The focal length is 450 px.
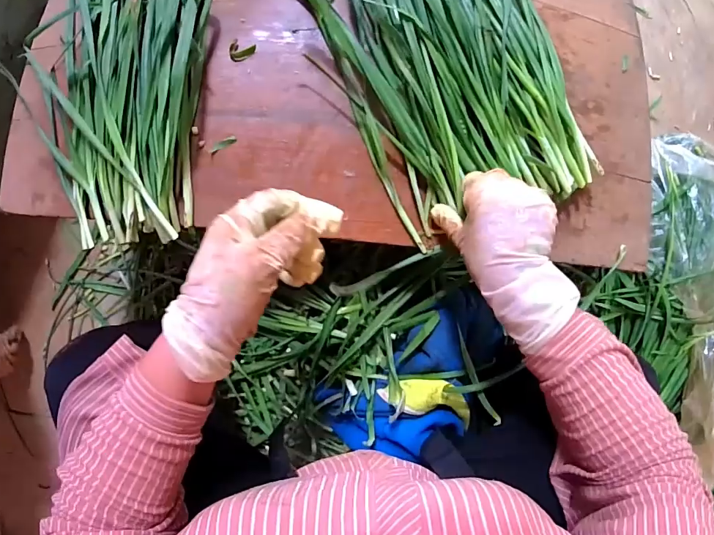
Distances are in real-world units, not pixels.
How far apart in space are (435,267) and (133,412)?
364 millimetres

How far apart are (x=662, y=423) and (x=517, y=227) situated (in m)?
0.195

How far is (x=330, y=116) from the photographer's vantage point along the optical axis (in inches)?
16.71

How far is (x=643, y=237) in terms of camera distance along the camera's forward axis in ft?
1.495

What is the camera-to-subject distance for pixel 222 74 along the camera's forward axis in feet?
1.358

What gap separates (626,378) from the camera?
0.943 feet

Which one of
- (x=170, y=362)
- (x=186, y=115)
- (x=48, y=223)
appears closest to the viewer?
(x=170, y=362)

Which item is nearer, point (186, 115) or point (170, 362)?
point (170, 362)

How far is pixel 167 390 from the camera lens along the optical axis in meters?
0.252

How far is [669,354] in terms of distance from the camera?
61.0 centimetres

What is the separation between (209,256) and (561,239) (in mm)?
359

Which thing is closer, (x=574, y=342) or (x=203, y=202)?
(x=574, y=342)

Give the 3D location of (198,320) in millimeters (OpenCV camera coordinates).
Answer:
(-95, 32, 256)

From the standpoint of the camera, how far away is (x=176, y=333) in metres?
0.250

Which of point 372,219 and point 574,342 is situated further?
point 372,219

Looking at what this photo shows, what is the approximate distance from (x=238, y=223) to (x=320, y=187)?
152 millimetres

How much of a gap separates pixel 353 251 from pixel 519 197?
23.9cm

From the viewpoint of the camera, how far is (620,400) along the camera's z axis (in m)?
0.282

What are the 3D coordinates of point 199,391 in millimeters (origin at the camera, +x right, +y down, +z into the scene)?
(-106, 82, 280)

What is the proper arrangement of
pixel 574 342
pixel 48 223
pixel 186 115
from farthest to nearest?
pixel 48 223
pixel 186 115
pixel 574 342

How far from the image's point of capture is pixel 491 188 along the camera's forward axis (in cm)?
34.7

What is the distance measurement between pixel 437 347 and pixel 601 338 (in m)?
0.201

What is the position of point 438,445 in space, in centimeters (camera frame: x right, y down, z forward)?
(8.5, 19.0, 44.6)
